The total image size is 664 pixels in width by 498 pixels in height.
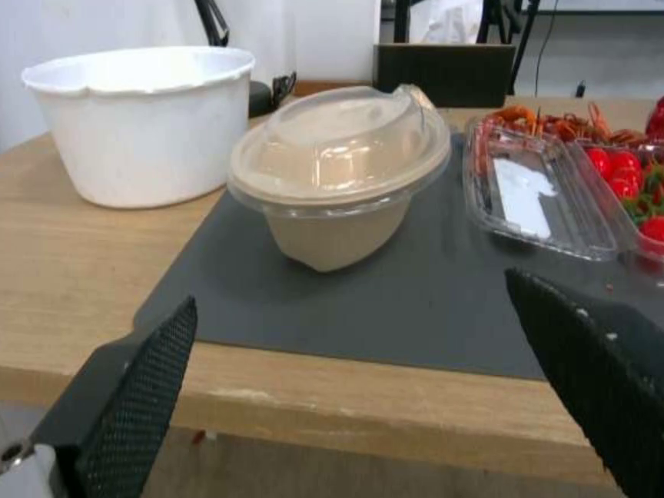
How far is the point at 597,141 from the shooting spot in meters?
0.438

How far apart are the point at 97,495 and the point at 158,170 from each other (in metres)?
0.321

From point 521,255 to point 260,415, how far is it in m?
0.218

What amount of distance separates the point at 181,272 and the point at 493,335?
22.3 centimetres

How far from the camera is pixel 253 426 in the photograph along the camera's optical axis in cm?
20.3

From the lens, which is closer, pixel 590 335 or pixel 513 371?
pixel 590 335

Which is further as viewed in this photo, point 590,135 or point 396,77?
point 396,77

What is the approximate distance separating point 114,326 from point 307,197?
14.8cm

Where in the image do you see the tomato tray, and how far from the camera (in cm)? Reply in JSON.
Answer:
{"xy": [641, 205], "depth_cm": 33.2}

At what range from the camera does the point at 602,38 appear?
8.280 feet

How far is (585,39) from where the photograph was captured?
2.530 m

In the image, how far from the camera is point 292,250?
0.882 ft

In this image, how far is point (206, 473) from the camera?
1.017 metres

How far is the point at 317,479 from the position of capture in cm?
100.2

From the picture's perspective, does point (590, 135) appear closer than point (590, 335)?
No

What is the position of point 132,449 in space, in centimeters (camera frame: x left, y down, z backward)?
(4.3, 3.3, -7.8)

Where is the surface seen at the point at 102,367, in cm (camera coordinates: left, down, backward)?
(5.0, 2.0, -7.9)

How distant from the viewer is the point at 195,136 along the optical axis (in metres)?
0.353
